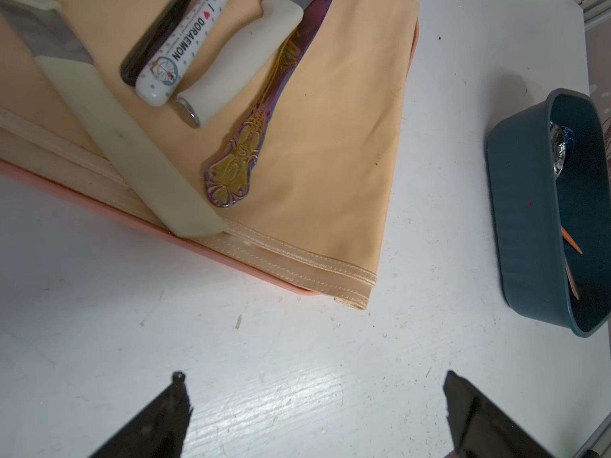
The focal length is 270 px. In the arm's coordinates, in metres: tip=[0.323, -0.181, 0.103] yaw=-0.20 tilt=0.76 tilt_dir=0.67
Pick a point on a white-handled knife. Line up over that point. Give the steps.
White-handled knife: at (258, 39)
Going straight down, the gripper lands at: (243, 333)
Error right in the picture ~ 0.000 m
Error up in the picture ~ 0.168 m
Picture right, in the arm's axes = (cos(yaw), sin(yaw)) = (cos(-0.20), sin(-0.20)) = (0.980, -0.199)
Picture up, in the arm's axes = (-sin(yaw), cos(yaw)) = (0.199, 0.980)
Move = error right * picture right + error up * picture up = 0.000 * (0.980, -0.199) + 0.168 * (0.199, 0.980) = (0.033, 0.165) m
New position = tip + move = (0.323, -0.181) + (0.033, 0.165) = (0.356, -0.016) m
Distance to move = sqrt(0.033**2 + 0.165**2) = 0.168 m
Already lined up (within 0.02 m)? 0.168 >= 0.02, so no
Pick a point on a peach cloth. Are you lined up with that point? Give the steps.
Peach cloth: at (304, 230)
Going straight down, the gripper lands at: (243, 333)
Error right in the picture ~ 0.037 m
Error up in the picture ~ 0.062 m
Picture right, in the arm's axes = (cos(yaw), sin(yaw)) = (cos(-0.20), sin(-0.20)) = (0.980, -0.199)
Picture up, in the arm's axes = (-sin(yaw), cos(yaw)) = (0.199, 0.980)
Move = error right * picture right + error up * picture up = 0.037 * (0.980, -0.199) + 0.062 * (0.199, 0.980) = (0.049, 0.053) m
New position = tip + move = (0.323, -0.181) + (0.049, 0.053) = (0.372, -0.128) m
Distance to move = sqrt(0.049**2 + 0.053**2) = 0.072 m
Lined up (within 0.02 m)? 0.072 >= 0.02, so no
